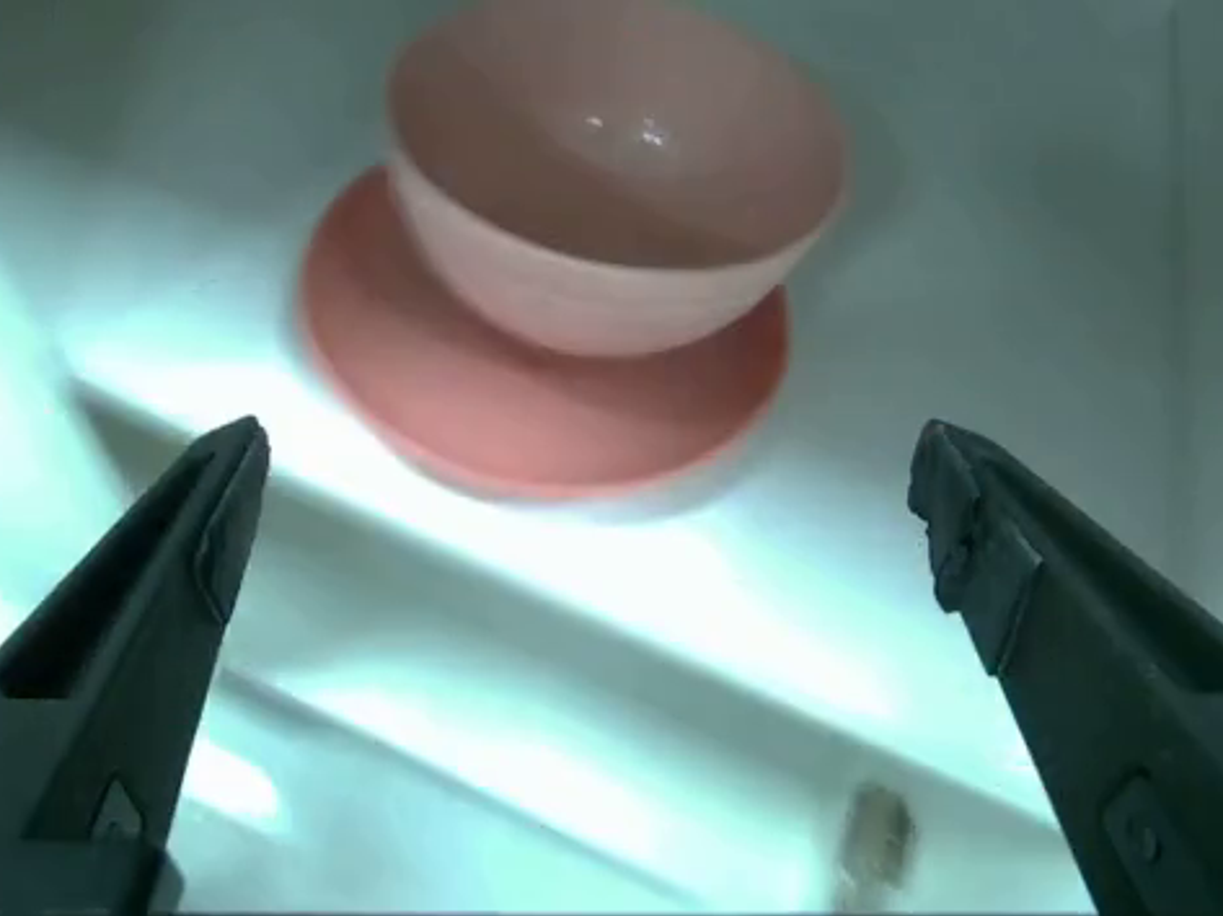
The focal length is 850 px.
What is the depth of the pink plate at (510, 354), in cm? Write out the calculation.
Real size ≈ 14.0 cm
Opposite edges: (304, 293), (748, 425)
Size in the image = √((748 - 304)² + (425 - 293)²) = 463 px
Depth = focal length · real size / size in the image = 850 · 14.0 / 463 = 25.7 cm
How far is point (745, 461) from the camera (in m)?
0.255
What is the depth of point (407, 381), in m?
0.250
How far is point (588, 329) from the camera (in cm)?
23.7
